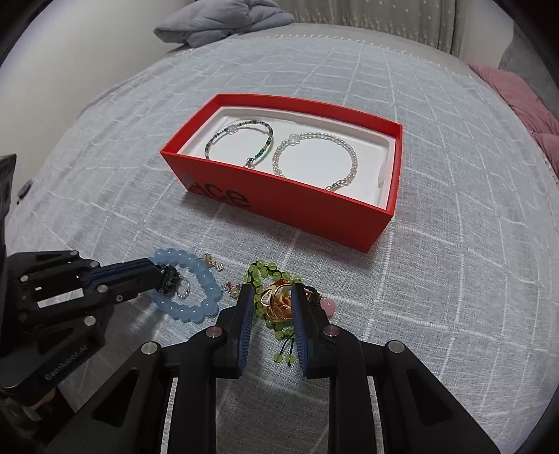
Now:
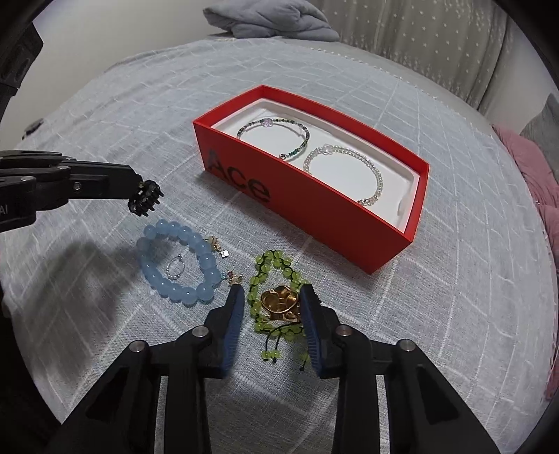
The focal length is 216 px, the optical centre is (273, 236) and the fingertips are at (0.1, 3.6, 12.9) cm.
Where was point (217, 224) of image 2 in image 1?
[208, 240]
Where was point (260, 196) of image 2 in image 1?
[241, 203]
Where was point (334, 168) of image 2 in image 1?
[305, 157]
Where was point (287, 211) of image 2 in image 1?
[269, 212]
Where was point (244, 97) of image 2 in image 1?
[204, 112]
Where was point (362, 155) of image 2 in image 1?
[331, 135]
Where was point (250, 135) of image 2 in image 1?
[218, 146]
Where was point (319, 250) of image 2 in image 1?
[309, 241]
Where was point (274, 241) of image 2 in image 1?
[263, 244]
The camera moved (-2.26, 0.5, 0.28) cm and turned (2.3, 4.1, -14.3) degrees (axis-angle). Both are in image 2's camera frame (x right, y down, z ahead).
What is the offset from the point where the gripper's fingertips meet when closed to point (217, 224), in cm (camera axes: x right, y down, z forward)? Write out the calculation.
In image 1: (208, 240)
Lens distortion: small
With the camera's turn undone = (208, 240) rotated by (-2.3, -4.1, 14.3) degrees = (191, 230)
Disparity in x = 191 - 217 = -26 px
Pixels from centre = 191 - 273 = -82 px
Depth = (focal length * move right - pixels from centre * move ahead) / disparity = (216 * (-2.26) - (-82) * 0.28) / (-26) = (-488.16 - (-22.96)) / (-26) = -465.2 / (-26) = 17.9 cm
Right of the camera = (x - centre x) * depth / focal length = (217 - 273) * 17.9 / 216 = -4.6 cm
Down from the camera = (y - centre y) * depth / focal length = (224 - 236) * 17.9 / 216 = -1.0 cm
From the fingertips = (right, down, depth) - fingertips = (-4.6, -1.0, 17.9) - (0.1, 3.6, 12.9) = (-4.7, -4.6, 5.0) cm
Would closing now pinch that exact spot? no
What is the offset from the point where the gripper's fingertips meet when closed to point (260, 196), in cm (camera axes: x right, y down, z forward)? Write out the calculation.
In image 1: (241, 203)
Lens distortion: small
With the camera's turn undone = (241, 203) rotated by (-2.3, -4.1, 14.3) degrees = (234, 203)
Disparity in x = 234 - 260 = -26 px
Pixels from centre = 234 - 273 = -39 px
Depth = (focal length * move right - pixels from centre * move ahead) / disparity = (216 * (-2.26) - (-39) * 0.28) / (-26) = (-488.16 - (-10.92)) / (-26) = -477.24 / (-26) = 18.4 cm
Right of the camera = (x - centre x) * depth / focal length = (260 - 273) * 18.4 / 216 = -1.1 cm
Down from the camera = (y - centre y) * depth / focal length = (196 - 236) * 18.4 / 216 = -3.4 cm
From the fingertips = (right, down, depth) - fingertips = (-1.1, -3.4, 18.4) - (0.1, 3.6, 12.9) = (-1.2, -7.0, 5.5) cm
Would closing now pinch that exact spot? no
